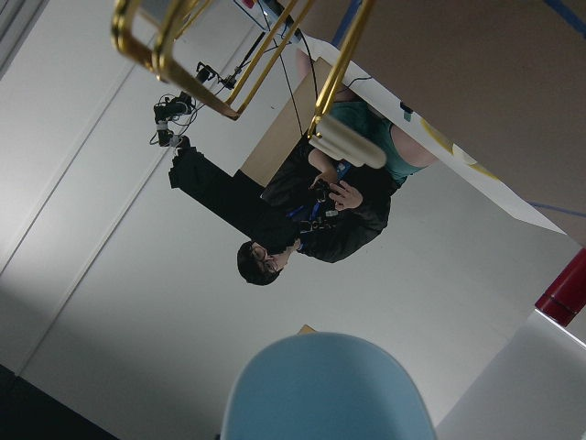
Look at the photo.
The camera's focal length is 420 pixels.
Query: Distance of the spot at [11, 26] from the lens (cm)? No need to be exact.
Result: 60 cm
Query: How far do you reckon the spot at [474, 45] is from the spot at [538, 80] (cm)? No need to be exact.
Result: 6 cm
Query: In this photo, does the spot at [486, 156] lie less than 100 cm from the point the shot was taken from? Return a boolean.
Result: true
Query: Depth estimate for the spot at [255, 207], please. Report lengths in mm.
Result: 1279 mm
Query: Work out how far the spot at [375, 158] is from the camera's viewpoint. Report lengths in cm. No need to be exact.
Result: 19 cm
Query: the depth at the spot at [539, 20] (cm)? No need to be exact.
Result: 28 cm
